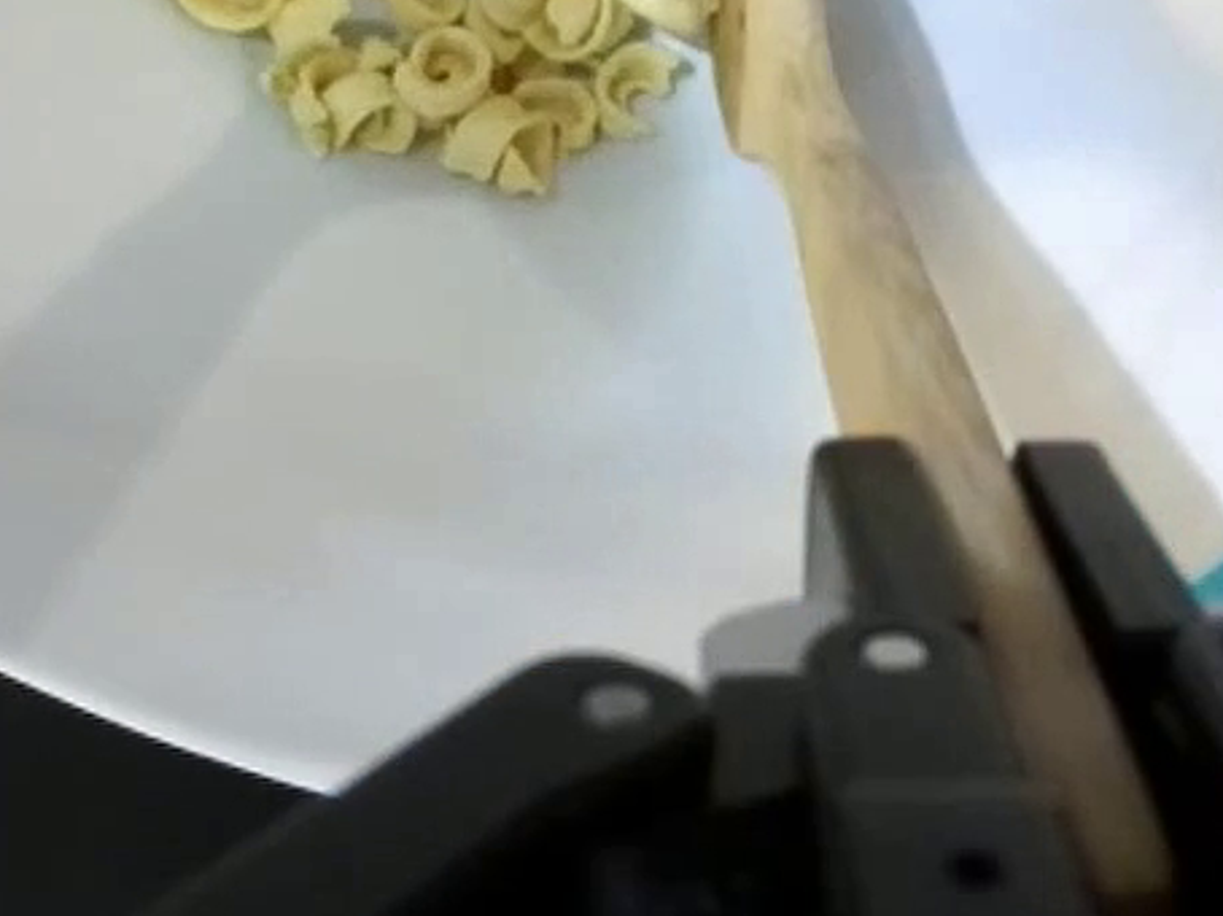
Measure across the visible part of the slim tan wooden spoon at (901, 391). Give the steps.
Physical size ≈ 1.3 cm
Edges: (835, 418), (965, 366)
Apparent size = √((965 − 835)² + (418 − 366)²) = 140 px
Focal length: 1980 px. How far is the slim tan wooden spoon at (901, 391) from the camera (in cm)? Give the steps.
Distance from the camera = focal length × physical size / apparent size = 1980 × 1.3 / 140 = 18.4 cm
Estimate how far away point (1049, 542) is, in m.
0.156
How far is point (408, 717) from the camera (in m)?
0.279
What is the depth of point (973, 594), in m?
0.142
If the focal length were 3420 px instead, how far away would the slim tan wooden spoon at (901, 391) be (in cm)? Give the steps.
Distance from the camera = focal length × physical size / apparent size = 3420 × 1.3 / 140 = 31.8 cm
